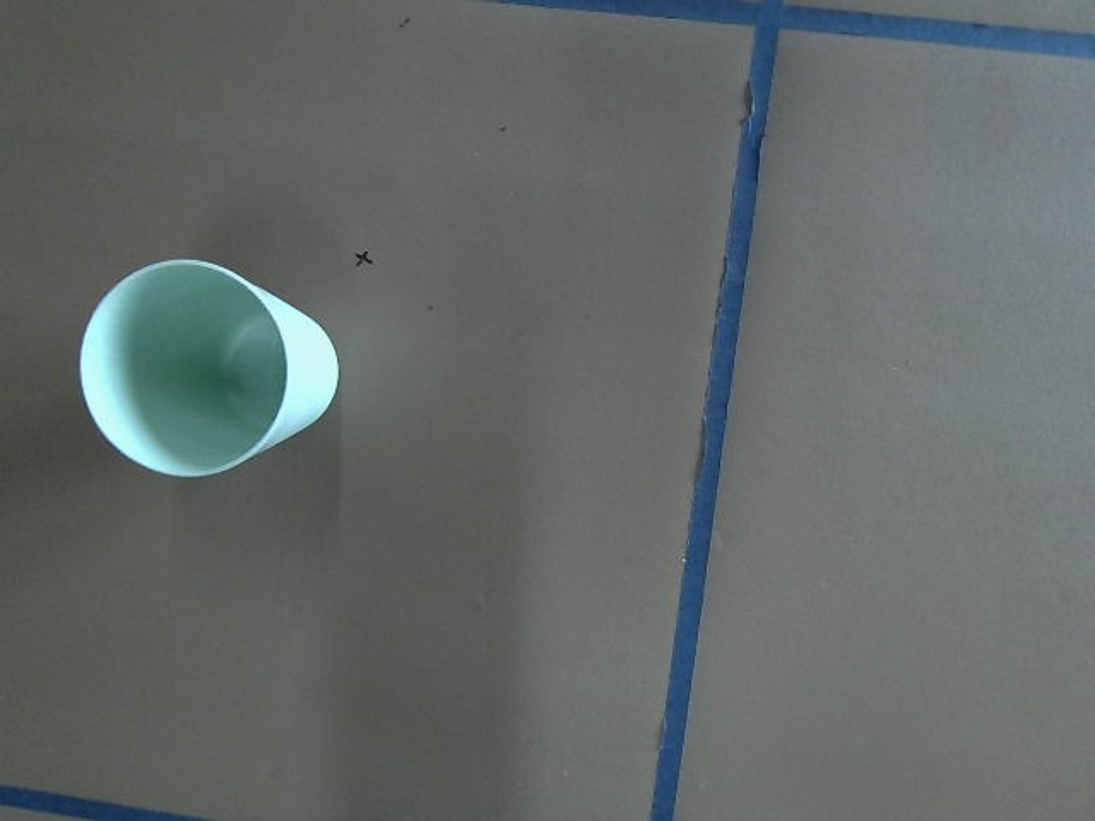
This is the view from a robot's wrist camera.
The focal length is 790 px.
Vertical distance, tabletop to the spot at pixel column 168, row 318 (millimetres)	48
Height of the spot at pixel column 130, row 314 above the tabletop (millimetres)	70
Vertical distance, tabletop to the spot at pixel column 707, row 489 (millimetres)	0
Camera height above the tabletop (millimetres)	351
